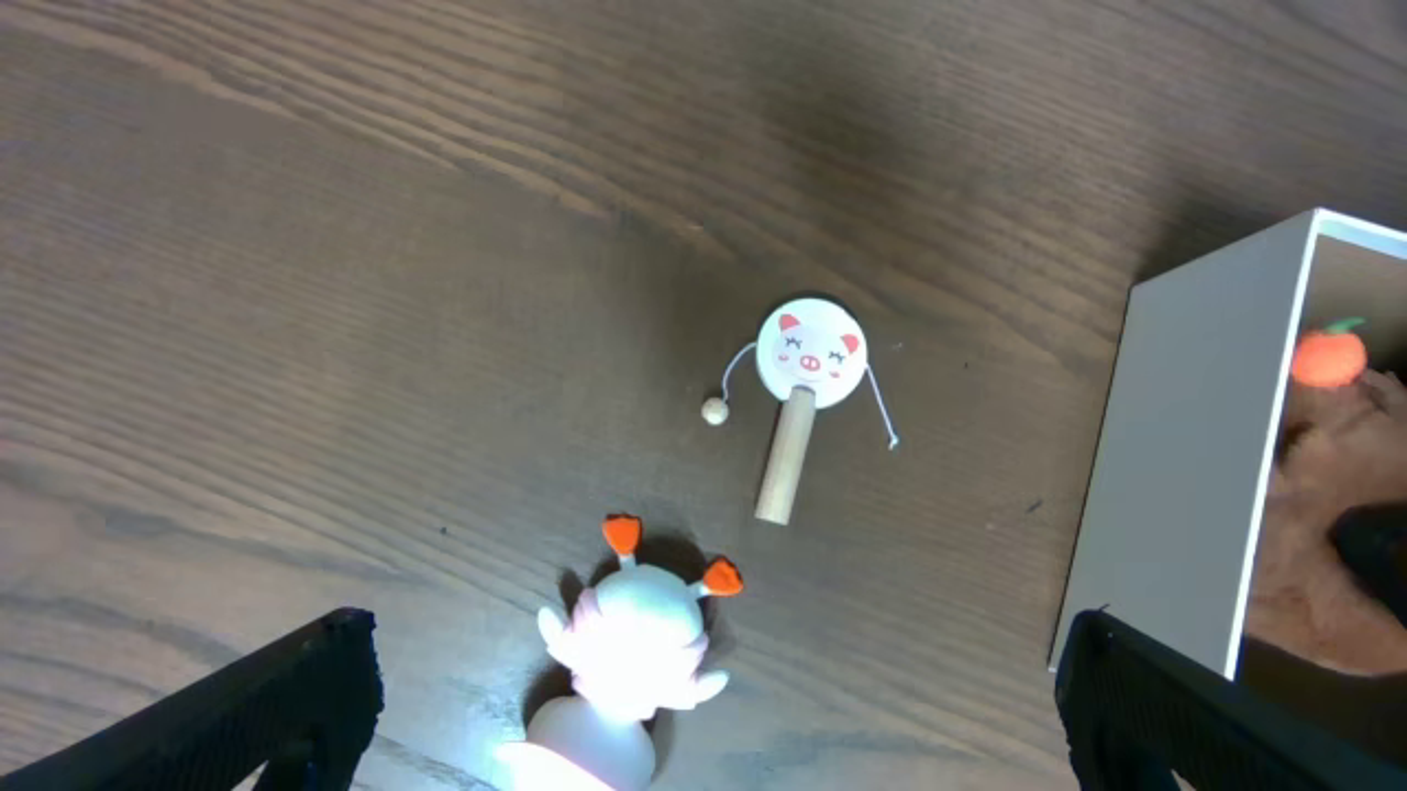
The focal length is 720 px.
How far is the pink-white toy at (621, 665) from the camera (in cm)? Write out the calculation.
Actual size ≈ 7.0 cm
Endpoints: (548, 645), (717, 693)
Size in the image = √((717 − 548)² + (693 − 645)²) = 176 px
Distance = focal length × actual size / size in the image = 720 × 7.0 / 176 = 28.6 cm
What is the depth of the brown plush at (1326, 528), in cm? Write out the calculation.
Actual size ≈ 10.5 cm
Endpoints: (1326, 390), (1326, 666)
Size in the image = 666 − 390 = 276 px
Distance = focal length × actual size / size in the image = 720 × 10.5 / 276 = 27.4 cm
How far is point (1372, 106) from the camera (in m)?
0.366
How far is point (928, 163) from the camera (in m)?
0.348
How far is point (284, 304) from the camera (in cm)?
32.1
